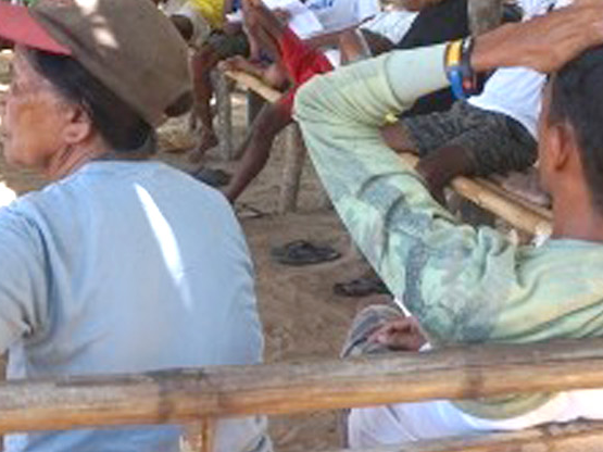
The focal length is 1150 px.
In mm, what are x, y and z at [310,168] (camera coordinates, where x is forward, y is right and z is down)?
(6712, 43, -332)

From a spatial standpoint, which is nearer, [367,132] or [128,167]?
[128,167]

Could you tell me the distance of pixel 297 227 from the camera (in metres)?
5.62

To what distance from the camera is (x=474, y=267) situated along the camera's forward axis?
1.77 m

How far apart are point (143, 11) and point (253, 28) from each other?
4.25 meters

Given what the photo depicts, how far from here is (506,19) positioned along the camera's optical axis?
5058 mm

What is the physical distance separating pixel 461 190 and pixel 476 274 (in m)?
2.39

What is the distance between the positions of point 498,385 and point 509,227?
9.02ft

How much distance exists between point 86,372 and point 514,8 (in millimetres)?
3923

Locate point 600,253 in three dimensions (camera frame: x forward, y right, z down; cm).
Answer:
(177, 42, 4)

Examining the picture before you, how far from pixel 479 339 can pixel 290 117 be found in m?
3.79

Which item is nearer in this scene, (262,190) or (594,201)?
(594,201)

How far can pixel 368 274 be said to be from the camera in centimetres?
493

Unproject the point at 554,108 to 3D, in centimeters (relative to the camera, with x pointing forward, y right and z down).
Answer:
(178, 37, -18)

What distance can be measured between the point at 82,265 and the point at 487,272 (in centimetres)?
61

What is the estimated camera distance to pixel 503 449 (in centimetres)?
169

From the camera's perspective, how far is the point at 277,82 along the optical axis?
5.61 metres

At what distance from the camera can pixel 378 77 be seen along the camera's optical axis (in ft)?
6.21

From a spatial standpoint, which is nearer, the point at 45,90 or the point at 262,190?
the point at 45,90

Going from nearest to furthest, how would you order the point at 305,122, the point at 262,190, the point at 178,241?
the point at 178,241 < the point at 305,122 < the point at 262,190

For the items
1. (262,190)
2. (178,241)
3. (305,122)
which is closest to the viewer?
(178,241)

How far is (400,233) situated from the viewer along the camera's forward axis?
1.86 m

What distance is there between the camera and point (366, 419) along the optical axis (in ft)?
7.34
